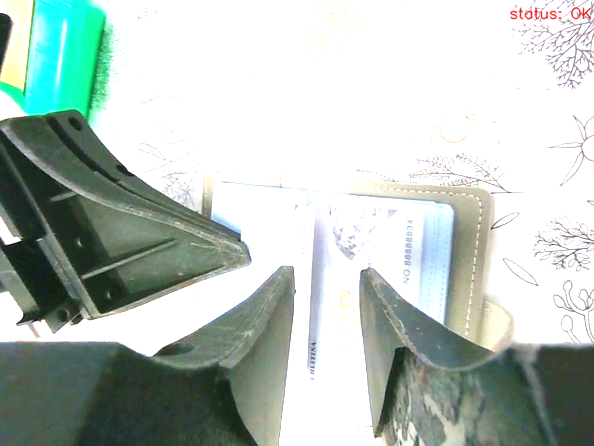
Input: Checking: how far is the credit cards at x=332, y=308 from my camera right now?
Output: 0.187 meters
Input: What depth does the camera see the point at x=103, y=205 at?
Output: 0.200 meters
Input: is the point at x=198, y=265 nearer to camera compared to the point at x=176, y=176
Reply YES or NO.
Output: YES
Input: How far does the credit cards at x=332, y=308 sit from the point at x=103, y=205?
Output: 0.120 meters
